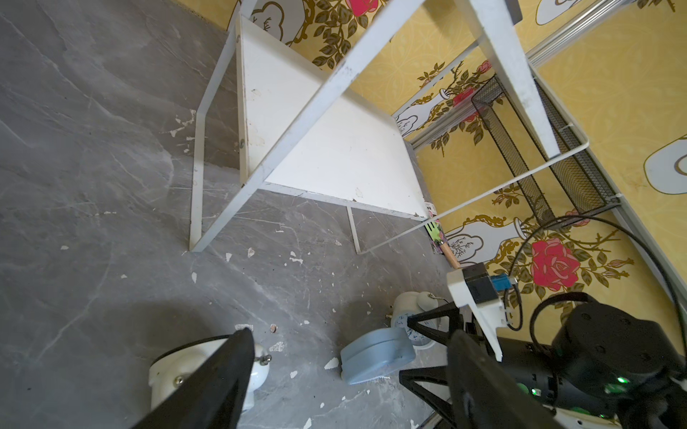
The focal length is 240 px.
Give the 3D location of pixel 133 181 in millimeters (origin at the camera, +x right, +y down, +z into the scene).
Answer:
(-238, -27, 269)

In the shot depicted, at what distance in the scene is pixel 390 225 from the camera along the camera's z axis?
23.70 inches

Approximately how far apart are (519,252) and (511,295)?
0.401ft

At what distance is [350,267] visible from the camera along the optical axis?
0.446m

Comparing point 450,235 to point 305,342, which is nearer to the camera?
point 305,342

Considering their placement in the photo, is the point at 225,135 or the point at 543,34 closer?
the point at 225,135

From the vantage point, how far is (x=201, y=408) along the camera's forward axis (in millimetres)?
67

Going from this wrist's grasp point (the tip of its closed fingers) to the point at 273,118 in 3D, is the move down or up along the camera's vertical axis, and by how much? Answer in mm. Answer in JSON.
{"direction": "up", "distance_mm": 130}

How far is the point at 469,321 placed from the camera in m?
0.263

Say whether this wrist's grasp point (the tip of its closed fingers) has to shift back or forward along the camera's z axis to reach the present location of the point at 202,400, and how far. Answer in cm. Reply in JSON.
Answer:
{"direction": "back", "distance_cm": 2.8}

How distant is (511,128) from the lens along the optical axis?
761 mm

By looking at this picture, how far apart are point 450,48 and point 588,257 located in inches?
24.89

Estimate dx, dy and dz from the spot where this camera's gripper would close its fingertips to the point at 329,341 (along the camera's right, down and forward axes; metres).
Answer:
(-0.023, 0.134, 0.258)

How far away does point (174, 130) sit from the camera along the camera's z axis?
1.070ft

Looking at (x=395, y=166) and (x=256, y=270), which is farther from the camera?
(x=395, y=166)

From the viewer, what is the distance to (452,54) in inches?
27.20

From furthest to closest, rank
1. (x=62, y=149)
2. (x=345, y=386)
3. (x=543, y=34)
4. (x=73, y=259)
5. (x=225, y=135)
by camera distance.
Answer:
(x=543, y=34)
(x=225, y=135)
(x=345, y=386)
(x=62, y=149)
(x=73, y=259)

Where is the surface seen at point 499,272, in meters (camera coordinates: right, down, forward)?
(0.475, 0.186, 0.739)

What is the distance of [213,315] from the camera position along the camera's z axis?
10.58 inches

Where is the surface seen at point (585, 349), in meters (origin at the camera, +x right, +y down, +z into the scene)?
(0.198, 0.110, 0.198)

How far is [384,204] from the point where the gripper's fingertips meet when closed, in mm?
219

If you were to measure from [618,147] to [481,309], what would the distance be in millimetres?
707

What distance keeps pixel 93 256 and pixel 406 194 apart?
35.6cm

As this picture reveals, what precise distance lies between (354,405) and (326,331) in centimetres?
9.9

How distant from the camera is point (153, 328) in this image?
23.2cm

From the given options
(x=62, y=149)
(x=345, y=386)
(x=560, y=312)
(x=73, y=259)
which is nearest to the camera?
(x=73, y=259)

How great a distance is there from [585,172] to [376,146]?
532 millimetres
